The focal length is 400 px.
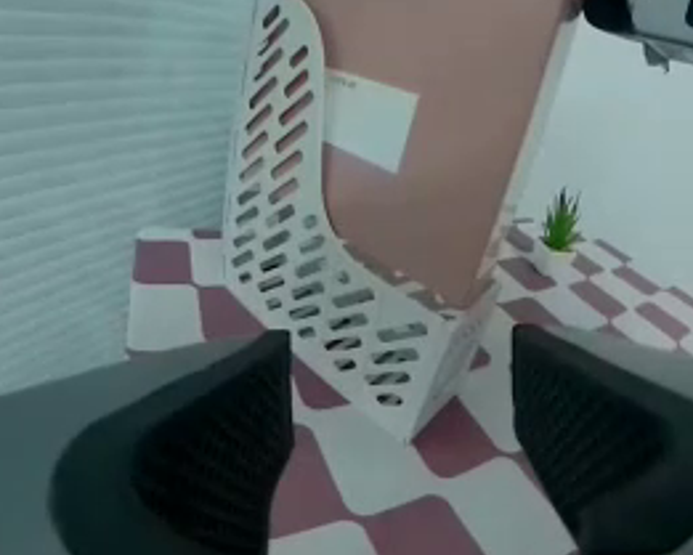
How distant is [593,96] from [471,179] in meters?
0.934

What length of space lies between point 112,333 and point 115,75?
1.138ft

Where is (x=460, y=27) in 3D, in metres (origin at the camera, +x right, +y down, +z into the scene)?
(0.067, -0.146, 0.199)

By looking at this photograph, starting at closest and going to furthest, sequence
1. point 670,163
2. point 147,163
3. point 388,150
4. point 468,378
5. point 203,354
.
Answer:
1. point 203,354
2. point 388,150
3. point 468,378
4. point 147,163
5. point 670,163

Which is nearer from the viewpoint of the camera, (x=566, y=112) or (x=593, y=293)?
(x=593, y=293)

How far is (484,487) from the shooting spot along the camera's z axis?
0.302 meters

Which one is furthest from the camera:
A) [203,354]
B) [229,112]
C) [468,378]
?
[229,112]

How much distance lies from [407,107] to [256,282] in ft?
0.764

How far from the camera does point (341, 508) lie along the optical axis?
0.913 ft

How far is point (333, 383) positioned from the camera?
0.364m

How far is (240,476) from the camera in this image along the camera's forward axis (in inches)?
3.41

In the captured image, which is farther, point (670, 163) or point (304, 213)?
point (670, 163)

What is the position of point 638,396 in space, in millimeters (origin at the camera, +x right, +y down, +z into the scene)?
(45, 22, 57)

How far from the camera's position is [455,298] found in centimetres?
25.9

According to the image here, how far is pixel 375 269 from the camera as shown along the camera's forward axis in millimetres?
291

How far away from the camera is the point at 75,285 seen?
469 mm

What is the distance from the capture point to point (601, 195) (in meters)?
0.946

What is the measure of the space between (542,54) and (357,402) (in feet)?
0.979

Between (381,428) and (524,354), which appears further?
(381,428)

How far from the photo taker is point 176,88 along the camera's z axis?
0.448m

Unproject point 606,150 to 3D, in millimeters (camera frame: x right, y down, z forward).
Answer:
(690, -302, 892)

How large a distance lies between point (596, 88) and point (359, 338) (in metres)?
0.969

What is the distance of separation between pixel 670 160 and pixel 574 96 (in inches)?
12.17
